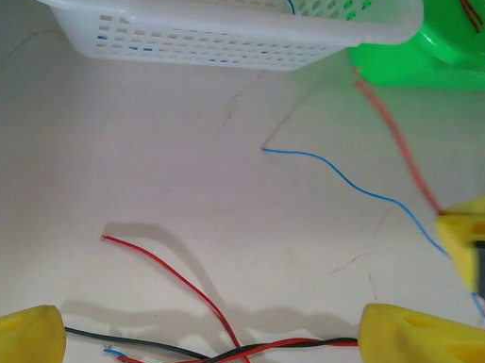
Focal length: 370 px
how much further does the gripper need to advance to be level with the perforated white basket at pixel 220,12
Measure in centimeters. ~14.5 centimeters
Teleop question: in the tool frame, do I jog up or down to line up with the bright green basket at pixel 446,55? up
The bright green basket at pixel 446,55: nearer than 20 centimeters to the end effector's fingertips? no
